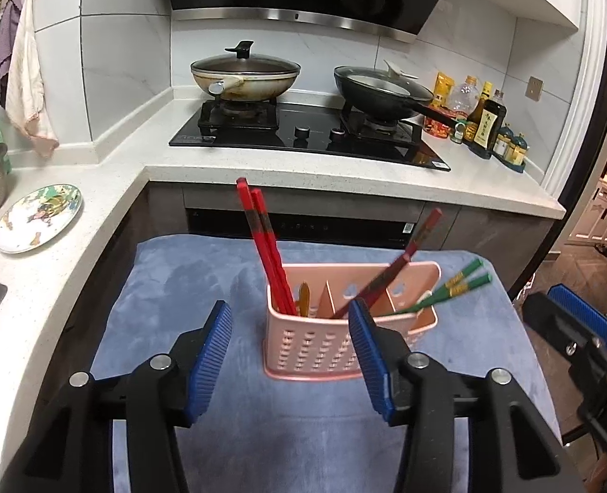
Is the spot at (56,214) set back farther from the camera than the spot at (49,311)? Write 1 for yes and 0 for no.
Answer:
1
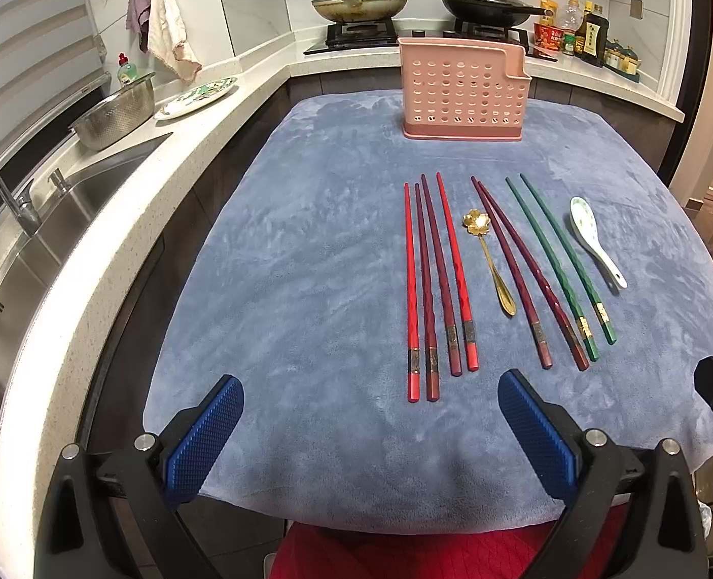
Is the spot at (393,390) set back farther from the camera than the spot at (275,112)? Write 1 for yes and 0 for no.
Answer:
0
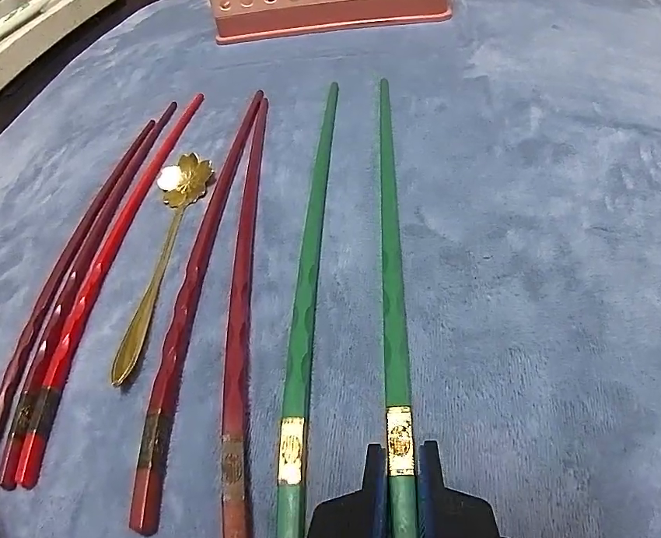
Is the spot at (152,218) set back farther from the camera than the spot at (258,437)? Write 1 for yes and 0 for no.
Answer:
1
